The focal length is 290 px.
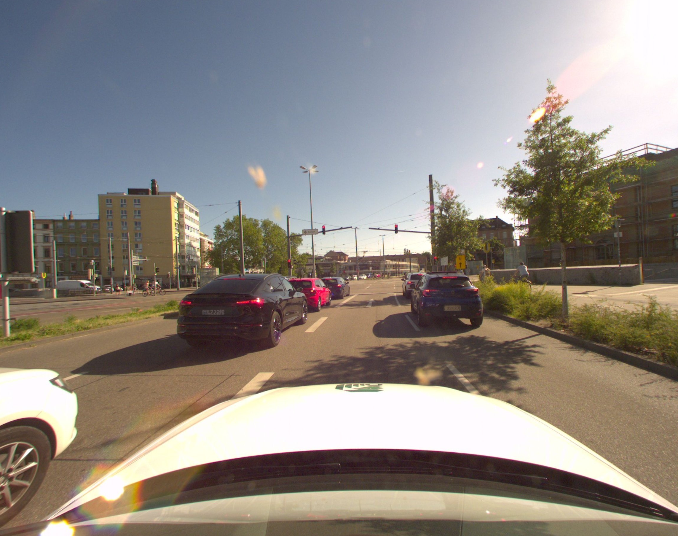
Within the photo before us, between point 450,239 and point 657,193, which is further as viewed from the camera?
point 657,193

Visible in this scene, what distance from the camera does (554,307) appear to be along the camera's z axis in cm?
863

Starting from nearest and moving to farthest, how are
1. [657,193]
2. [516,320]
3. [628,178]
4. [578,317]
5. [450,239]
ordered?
1. [578,317]
2. [628,178]
3. [516,320]
4. [450,239]
5. [657,193]

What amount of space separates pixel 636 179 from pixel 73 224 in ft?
310

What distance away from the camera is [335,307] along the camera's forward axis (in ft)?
45.3

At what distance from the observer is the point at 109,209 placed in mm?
72251

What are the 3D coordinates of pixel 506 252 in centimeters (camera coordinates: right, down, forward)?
(2230, -199, 3691)

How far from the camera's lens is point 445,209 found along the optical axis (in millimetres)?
19041

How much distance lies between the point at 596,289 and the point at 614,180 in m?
12.4

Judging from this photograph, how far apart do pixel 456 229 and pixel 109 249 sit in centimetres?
8200

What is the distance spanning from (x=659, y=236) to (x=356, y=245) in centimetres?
5542

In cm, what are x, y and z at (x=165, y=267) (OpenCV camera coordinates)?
(-4236, -6, 7339)

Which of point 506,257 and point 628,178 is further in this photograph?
point 506,257

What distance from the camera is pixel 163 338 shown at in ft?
24.5

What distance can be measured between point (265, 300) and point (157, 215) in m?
80.8

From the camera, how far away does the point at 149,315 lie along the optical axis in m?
11.3

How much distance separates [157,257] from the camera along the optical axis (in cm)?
7320

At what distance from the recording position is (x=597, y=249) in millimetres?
33691

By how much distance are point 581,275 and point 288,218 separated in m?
24.6

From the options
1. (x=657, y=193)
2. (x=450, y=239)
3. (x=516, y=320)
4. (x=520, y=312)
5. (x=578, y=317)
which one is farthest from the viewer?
(x=657, y=193)

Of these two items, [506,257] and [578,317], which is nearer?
[578,317]

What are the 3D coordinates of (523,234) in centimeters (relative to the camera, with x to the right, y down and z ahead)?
(521, -93, 781)

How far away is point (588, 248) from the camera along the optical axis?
34.5 metres
